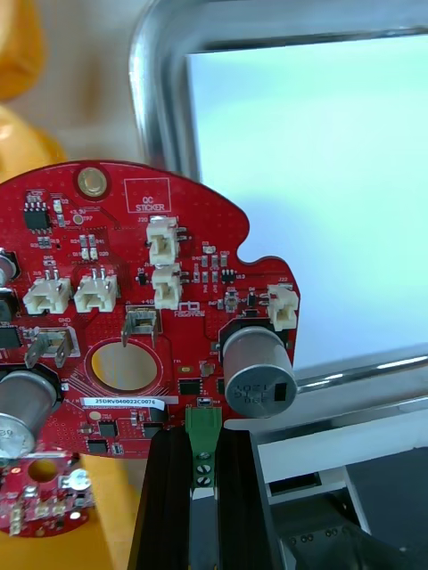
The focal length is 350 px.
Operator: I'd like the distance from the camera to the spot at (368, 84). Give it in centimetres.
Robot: 19.3 cm
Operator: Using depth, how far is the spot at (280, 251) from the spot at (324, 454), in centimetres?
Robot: 18.8 cm
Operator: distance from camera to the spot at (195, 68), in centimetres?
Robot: 17.7 cm
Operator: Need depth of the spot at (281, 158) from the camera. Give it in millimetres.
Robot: 199 mm
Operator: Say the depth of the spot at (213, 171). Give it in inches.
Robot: 7.7 in
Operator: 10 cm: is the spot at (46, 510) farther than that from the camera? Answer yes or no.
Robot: Yes
